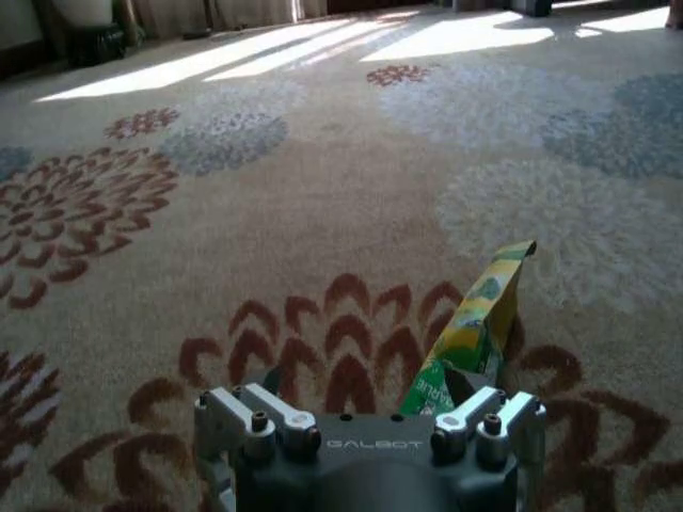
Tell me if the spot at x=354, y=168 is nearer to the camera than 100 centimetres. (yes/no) yes
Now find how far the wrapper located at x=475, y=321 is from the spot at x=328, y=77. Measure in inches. 40.6 inches
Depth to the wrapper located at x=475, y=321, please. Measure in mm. 320 millimetres
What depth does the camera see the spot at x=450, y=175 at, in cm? 62.7 centimetres
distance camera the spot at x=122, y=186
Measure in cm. 72.6 centimetres
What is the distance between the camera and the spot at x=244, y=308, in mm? 436 millimetres
